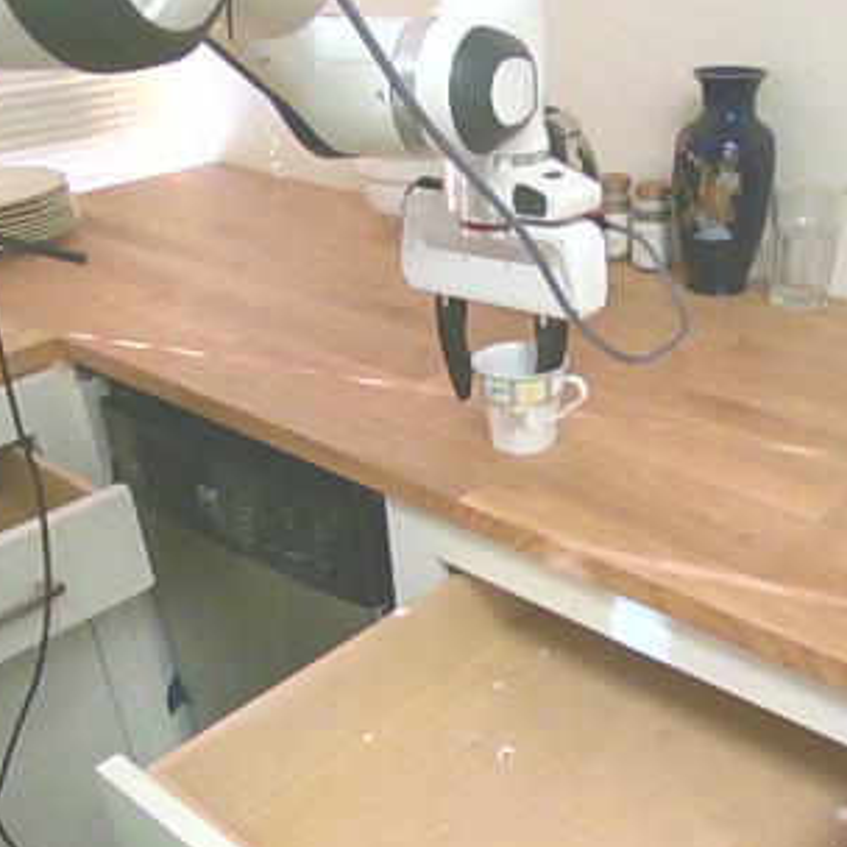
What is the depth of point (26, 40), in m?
0.409
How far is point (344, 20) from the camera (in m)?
0.772
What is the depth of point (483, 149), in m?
0.775
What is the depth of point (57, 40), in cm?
40.1
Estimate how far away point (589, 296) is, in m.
0.867
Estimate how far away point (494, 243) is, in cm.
90.0
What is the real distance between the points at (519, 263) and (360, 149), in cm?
15.8
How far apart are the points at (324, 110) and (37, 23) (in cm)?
40.1
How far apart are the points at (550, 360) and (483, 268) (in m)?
0.094
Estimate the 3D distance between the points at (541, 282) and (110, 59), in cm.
50.1
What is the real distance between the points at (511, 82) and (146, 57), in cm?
40.3
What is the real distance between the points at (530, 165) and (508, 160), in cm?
2.0
